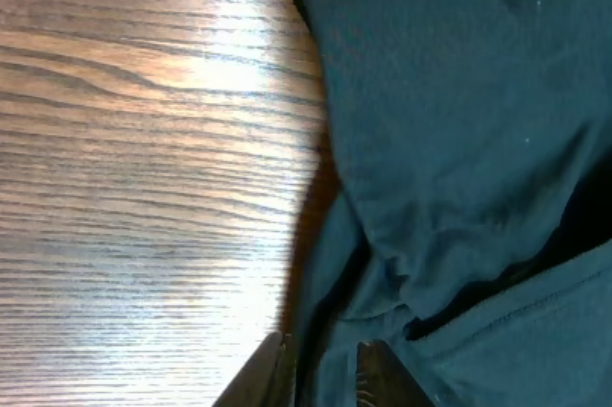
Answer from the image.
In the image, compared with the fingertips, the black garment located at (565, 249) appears higher.
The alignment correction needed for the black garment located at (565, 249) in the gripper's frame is 10.6 cm to the right and 5.0 cm down.
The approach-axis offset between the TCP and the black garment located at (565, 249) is 11.3 cm.
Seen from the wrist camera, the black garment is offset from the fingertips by 10.6 cm to the right.
